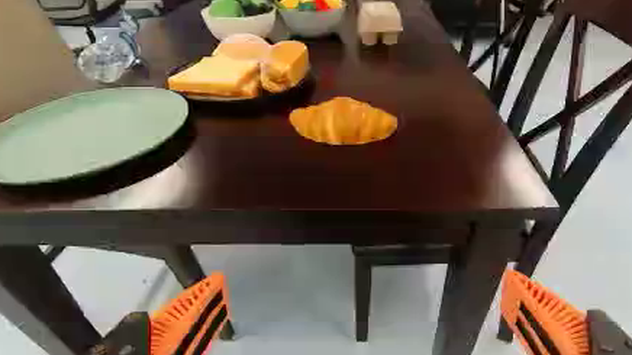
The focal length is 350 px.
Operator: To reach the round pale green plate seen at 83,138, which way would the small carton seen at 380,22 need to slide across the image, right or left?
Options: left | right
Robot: left
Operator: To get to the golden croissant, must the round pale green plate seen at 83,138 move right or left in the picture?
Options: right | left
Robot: right
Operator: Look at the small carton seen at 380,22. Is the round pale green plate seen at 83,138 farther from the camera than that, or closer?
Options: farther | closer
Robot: closer
